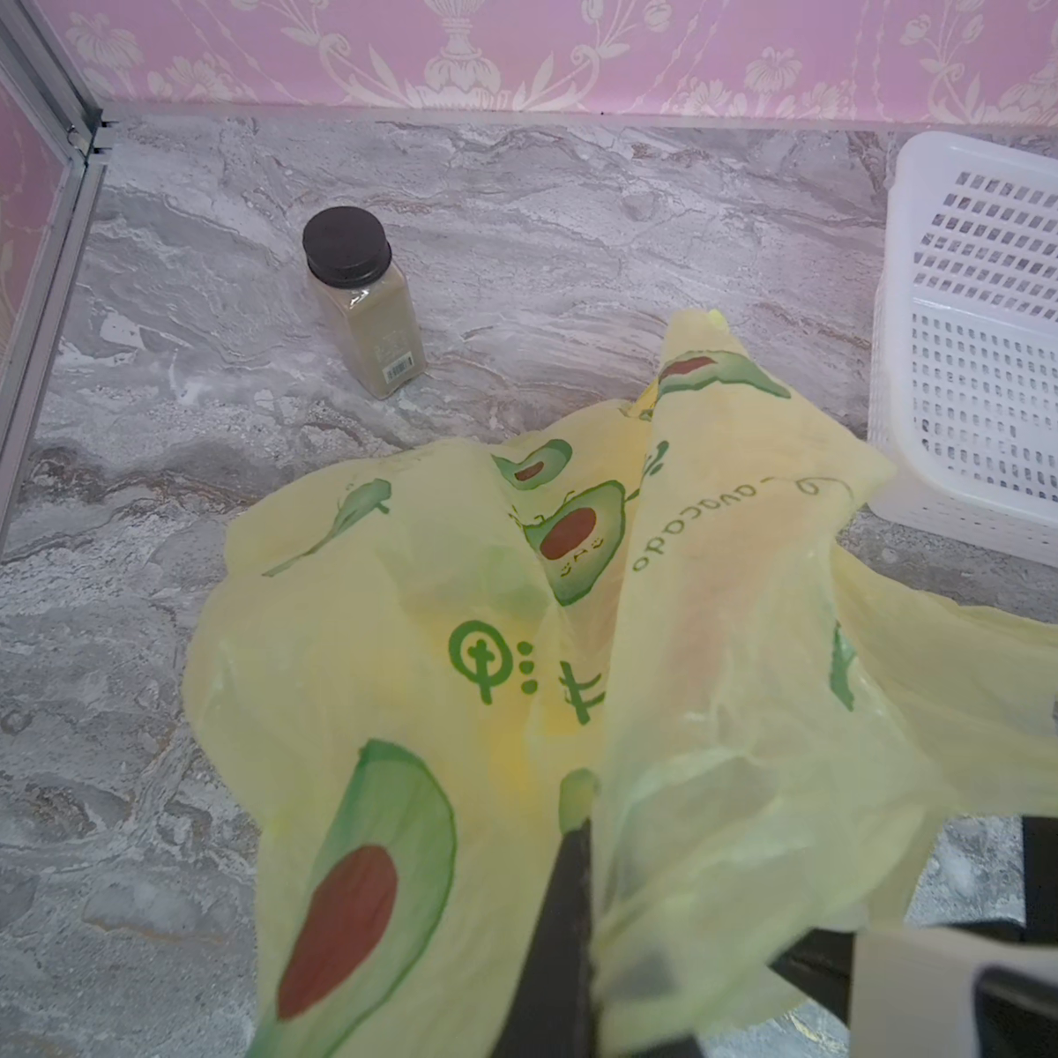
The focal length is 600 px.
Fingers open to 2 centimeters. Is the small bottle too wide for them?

yes

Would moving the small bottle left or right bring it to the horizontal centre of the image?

right

